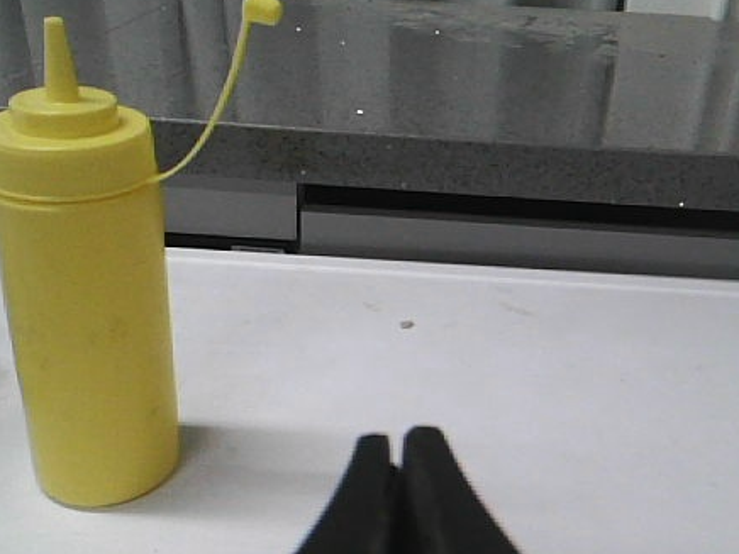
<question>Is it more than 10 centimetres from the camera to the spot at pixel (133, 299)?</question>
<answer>Yes.</answer>
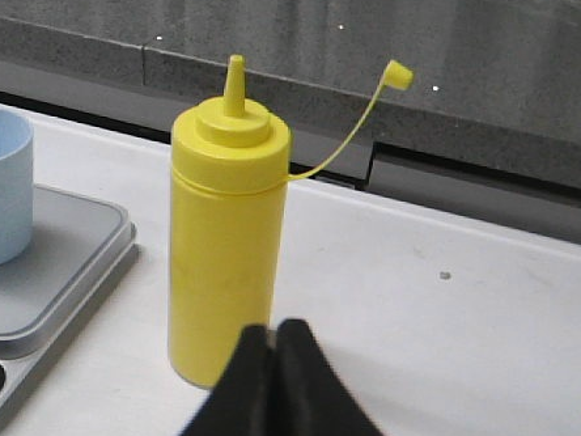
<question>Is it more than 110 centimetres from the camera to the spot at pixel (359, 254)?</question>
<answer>No.</answer>
